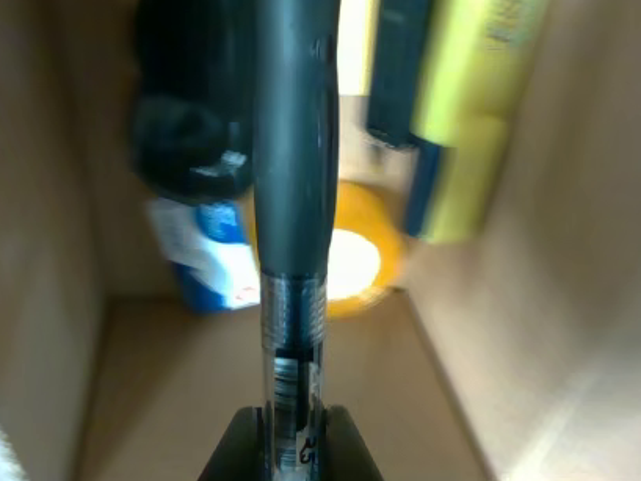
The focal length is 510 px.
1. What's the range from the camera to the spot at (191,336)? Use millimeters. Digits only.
199
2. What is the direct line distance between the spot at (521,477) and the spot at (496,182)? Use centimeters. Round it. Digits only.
9
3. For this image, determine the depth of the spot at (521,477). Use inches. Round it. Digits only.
6
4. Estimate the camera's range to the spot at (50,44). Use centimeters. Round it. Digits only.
14
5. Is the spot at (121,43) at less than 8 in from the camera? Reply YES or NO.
YES
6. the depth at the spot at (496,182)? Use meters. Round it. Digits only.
0.16
